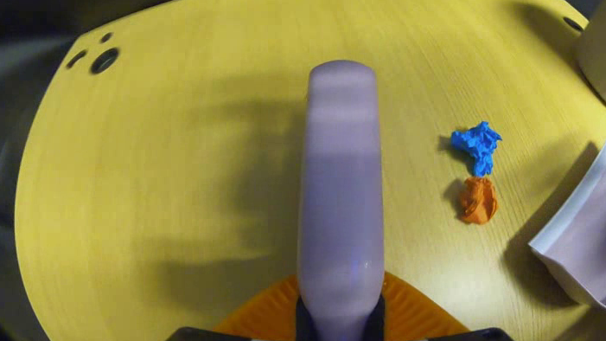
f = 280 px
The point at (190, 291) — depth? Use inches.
7.0
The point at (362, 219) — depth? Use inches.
4.2
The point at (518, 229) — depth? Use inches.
6.6
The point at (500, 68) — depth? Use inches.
8.6
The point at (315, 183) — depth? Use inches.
4.5
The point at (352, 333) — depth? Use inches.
3.8
